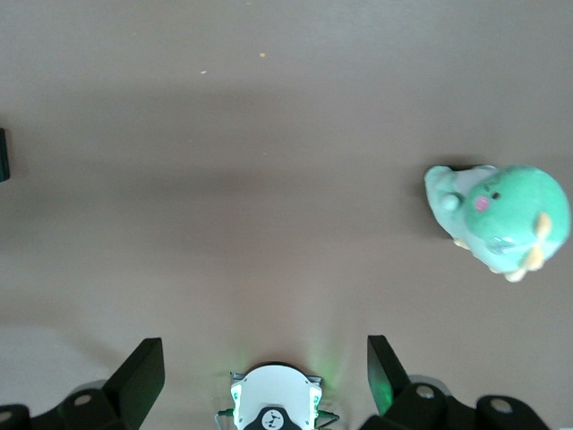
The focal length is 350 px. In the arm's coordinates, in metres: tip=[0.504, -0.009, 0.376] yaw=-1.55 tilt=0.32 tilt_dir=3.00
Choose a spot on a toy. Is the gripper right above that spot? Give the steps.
Toy: at (508, 214)
Going straight down, the gripper lands at: (291, 149)
Gap right in the image ≈ 0.235 m
Gap up in the image ≈ -0.030 m
Image right, in the arm's axes = (cos(yaw), sin(yaw)) = (cos(-1.55), sin(-1.55)) = (0.021, -1.000)
Image up, in the arm's axes = (-sin(yaw), cos(yaw)) = (1.000, 0.021)
Move = gap right · image right + gap up · image up = 0.235 · (0.021, -1.000) + (-0.030) · (1.000, 0.021) = (-0.025, -0.236) m
Goal = tip + move = (0.504, -0.009) + (-0.025, -0.236) = (0.479, -0.245) m
Distance to move = √((-0.025)² + (-0.236)²) = 0.237 m
Lined up (within 0.02 m)? 0.237 ≥ 0.02, so no
